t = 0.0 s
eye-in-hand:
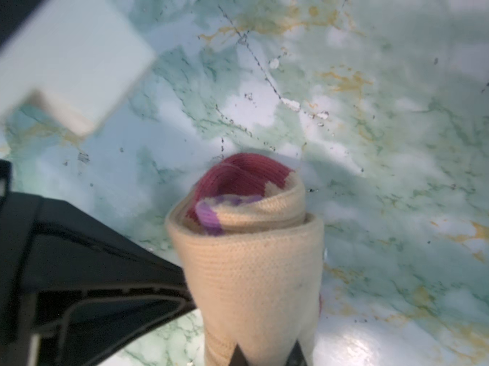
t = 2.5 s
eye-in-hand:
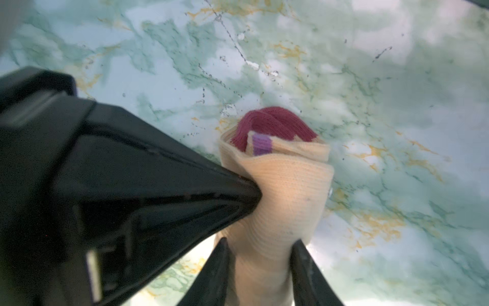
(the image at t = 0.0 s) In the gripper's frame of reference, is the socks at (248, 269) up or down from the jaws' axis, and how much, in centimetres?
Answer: up by 4
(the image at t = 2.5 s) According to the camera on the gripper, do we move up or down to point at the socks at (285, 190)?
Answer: up
